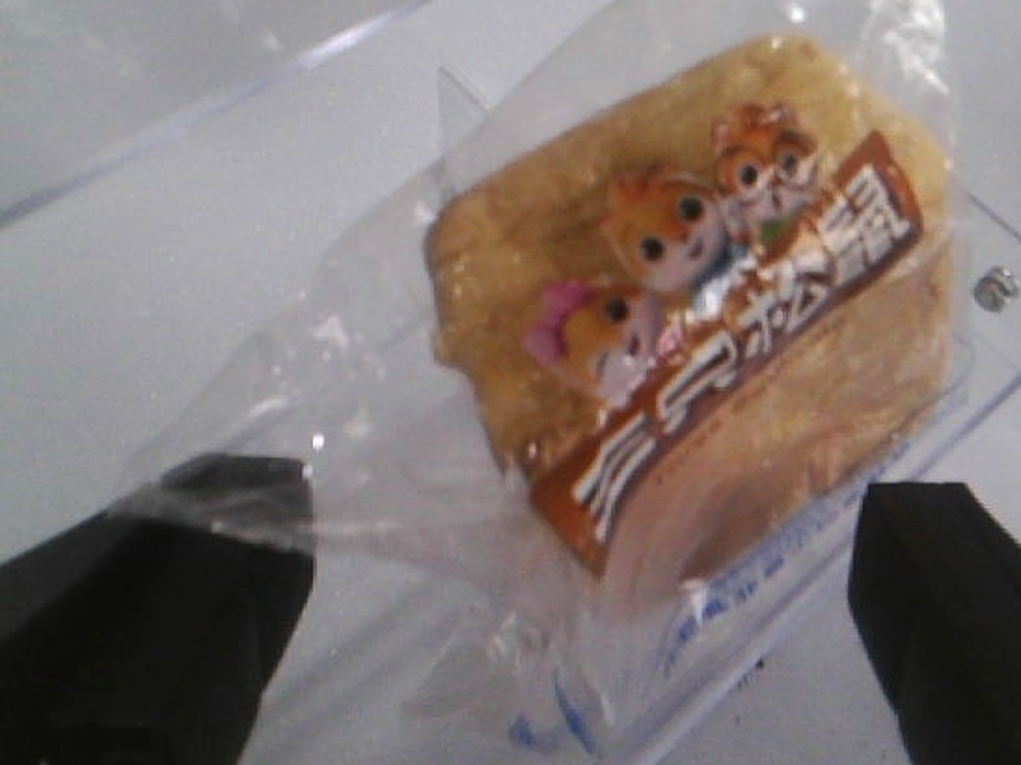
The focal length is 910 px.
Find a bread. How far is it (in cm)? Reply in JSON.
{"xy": [582, 322], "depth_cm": 11.2}
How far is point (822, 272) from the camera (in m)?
0.122
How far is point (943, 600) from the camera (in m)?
0.085
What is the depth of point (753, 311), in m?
0.118
